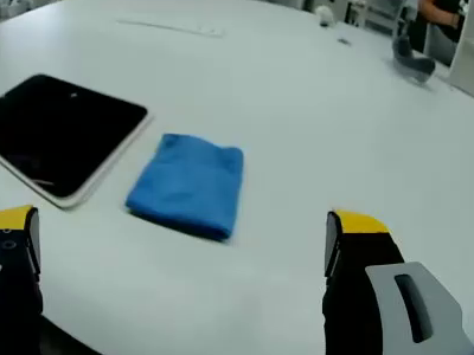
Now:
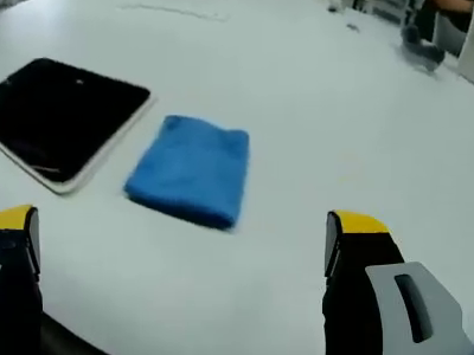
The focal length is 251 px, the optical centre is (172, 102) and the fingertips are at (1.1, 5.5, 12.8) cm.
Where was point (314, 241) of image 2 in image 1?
[312, 250]
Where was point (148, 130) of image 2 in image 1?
[147, 147]
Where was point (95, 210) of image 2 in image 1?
[96, 223]
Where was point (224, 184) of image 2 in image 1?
[221, 198]
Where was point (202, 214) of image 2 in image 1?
[199, 227]
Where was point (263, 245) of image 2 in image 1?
[259, 256]
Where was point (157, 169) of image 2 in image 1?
[156, 185]
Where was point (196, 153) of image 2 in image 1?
[193, 169]
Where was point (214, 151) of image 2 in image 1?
[211, 167]
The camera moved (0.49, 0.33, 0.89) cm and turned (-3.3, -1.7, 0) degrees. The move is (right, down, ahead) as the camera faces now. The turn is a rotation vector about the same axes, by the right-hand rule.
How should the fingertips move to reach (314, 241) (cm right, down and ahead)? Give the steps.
In image 1: (312, 250)
Lens distortion: too large to triangulate
Estimated depth ≈ 15.2 cm
Right of the camera ≈ 11.2 cm
Down from the camera ≈ 11.0 cm
From the fingertips = (right, down, depth) - fingertips = (11.2, 11.0, 15.2) - (1.1, 5.5, 12.8) = (10.1, 5.5, 2.4) cm
Is that point where the fingertips would close? no
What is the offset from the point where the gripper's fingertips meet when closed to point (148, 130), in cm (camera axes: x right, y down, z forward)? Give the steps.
In image 1: (147, 147)
Lens distortion: small
With the camera's turn undone = (147, 147) rotated by (3.3, 1.7, 0) degrees = (155, 132)
Shift in x = 155 - 148 = 7 px, too small to triangulate
Estimated depth ≈ 25.4 cm
Right of the camera = (x - centre x) · depth / focal length = (148 - 172) · 25.4 / 251 = -2.4 cm
Down from the camera = (y - centre y) · depth / focal length = (130 - 102) · 25.4 / 251 = 2.8 cm
From the fingertips = (right, down, depth) - fingertips = (-2.4, 2.8, 25.4) - (1.1, 5.5, 12.8) = (-3.5, -2.7, 12.6) cm
Is that point where the fingertips would close? no
